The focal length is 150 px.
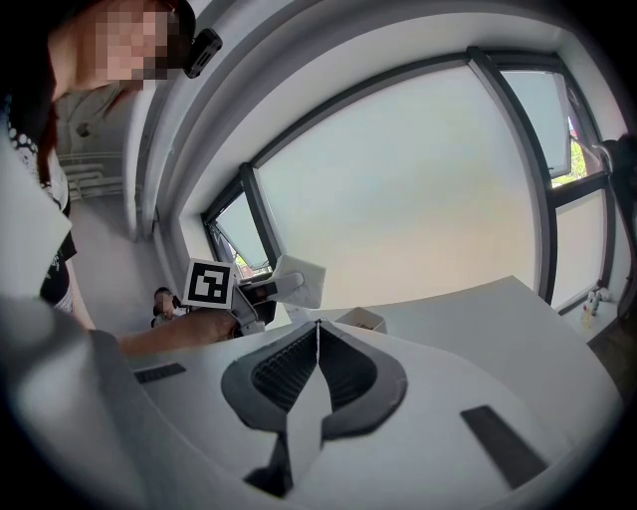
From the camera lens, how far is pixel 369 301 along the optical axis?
89.1cm

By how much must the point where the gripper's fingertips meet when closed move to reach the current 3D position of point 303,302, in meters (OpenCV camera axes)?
(-0.023, 0.038, 0.157)

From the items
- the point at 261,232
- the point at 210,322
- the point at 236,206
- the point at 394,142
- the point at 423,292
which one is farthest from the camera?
the point at 236,206

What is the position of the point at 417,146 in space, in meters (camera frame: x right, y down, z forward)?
(0.475, -0.512, 0.569)

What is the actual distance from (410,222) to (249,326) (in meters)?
0.784

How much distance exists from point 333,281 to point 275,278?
767 mm

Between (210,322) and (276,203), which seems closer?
(210,322)

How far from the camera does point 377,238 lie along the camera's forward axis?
2.559ft

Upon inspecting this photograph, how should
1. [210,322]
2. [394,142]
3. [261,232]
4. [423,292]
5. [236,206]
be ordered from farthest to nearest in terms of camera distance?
[236,206] > [261,232] > [423,292] > [394,142] > [210,322]

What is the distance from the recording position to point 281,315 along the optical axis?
4.180 ft

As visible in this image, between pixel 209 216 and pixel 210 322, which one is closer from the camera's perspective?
pixel 210 322

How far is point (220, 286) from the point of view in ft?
0.602

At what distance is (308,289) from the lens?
0.274 m

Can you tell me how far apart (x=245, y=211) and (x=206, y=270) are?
1.200 meters

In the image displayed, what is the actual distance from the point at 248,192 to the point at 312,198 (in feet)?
1.595

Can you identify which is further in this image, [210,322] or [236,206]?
[236,206]

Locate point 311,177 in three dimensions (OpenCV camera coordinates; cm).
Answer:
(-5.4, -45.7, 86.9)

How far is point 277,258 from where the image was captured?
101.8cm

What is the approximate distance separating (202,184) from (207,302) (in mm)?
1222

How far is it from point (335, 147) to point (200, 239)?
155.5 centimetres

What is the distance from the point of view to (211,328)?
0.176 m

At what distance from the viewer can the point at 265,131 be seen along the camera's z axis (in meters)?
0.723

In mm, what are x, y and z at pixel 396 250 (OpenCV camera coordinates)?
(408, -8, 749)

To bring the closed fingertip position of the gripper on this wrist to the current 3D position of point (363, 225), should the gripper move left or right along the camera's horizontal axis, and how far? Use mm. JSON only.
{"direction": "right", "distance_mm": 248}

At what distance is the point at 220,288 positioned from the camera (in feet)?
0.599

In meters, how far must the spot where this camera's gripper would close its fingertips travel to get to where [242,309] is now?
0.139

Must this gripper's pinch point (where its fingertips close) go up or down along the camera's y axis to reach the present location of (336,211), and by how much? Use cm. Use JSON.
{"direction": "up", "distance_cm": 28.7}
